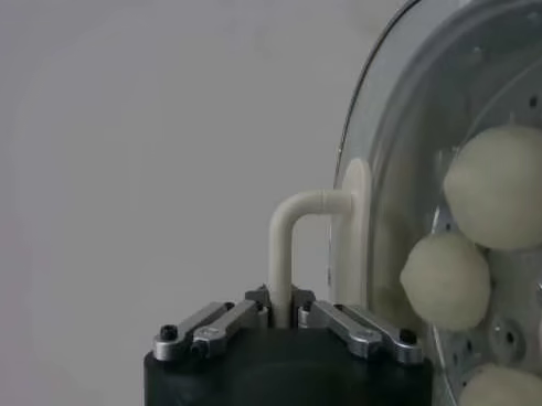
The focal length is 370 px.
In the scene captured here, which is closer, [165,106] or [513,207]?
[513,207]

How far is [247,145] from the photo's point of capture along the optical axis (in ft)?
1.685

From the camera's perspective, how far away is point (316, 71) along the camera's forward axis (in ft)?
1.699

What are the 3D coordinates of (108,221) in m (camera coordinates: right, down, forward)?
(-0.227, 0.025, 0.501)

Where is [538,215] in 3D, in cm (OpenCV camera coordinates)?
(16.7, 0.8, 23.0)

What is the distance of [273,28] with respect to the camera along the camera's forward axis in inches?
20.16

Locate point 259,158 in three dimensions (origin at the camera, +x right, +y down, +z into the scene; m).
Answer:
(-0.016, -0.063, 0.515)

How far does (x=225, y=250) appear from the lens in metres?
0.512

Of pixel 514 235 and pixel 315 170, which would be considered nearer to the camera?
pixel 514 235

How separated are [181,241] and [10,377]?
0.322m

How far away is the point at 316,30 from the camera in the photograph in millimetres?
517

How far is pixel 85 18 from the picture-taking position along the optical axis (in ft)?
1.623

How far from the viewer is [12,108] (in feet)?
1.643

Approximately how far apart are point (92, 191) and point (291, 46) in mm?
345

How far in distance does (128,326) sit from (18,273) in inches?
6.92

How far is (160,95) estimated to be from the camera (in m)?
0.503

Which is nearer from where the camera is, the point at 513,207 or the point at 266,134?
the point at 513,207

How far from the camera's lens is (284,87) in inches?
20.28

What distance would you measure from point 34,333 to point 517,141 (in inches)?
24.09

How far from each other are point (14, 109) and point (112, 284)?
0.280 metres

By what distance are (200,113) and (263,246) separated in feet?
0.679
